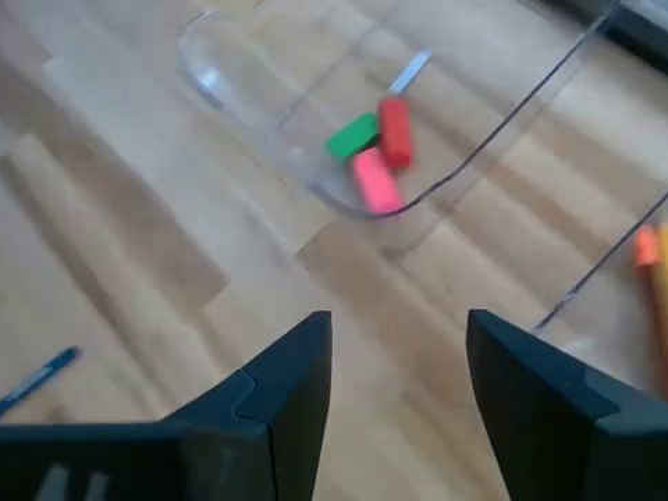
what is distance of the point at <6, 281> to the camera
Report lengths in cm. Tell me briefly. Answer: The point at <6, 281> sits about 36.2 centimetres away.
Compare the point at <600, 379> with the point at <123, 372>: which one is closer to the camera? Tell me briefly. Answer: That's the point at <600, 379>.
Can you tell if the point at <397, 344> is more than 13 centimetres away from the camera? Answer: Yes
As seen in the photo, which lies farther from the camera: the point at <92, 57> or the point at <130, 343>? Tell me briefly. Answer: The point at <92, 57>.
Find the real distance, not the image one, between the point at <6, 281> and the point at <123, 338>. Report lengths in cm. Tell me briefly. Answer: Estimated: 11.3 centimetres.
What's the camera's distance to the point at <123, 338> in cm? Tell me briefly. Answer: 33.2 centimetres or so.
